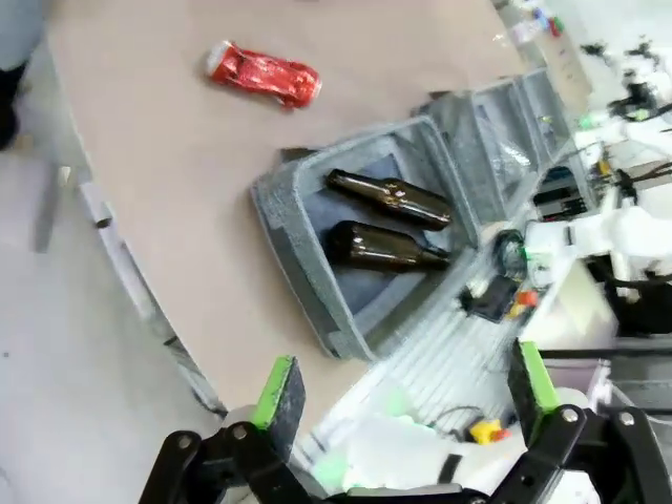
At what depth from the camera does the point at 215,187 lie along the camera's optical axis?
0.380 meters

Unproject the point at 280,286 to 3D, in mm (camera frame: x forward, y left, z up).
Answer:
(415, 60, -31)

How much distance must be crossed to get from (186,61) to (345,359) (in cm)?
40.2

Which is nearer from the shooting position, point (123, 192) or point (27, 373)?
point (123, 192)

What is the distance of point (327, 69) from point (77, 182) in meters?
0.895

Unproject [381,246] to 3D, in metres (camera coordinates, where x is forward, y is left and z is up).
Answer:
(0.445, -0.054, 0.014)

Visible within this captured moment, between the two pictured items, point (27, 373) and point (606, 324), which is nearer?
point (27, 373)

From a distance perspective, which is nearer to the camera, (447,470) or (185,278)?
(185,278)

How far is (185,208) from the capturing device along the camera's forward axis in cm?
35.9

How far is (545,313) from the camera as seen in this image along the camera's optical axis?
3.246ft

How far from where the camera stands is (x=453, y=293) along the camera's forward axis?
0.485 metres

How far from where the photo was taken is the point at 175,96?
0.359 m

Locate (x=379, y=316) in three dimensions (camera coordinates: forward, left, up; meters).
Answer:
(0.485, -0.056, -0.076)

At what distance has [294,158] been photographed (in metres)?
0.443

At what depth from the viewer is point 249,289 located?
1.287ft

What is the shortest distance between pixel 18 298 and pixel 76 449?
478 mm

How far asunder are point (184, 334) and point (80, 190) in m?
0.914

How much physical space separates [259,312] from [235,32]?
34.4 centimetres

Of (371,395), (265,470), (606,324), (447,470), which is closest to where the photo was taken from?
(265,470)

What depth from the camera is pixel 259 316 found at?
1.301 feet

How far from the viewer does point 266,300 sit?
40.3 cm

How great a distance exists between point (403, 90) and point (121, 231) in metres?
0.485

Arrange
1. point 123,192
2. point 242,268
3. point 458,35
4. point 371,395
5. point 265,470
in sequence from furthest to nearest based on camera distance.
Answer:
point 458,35
point 371,395
point 242,268
point 123,192
point 265,470
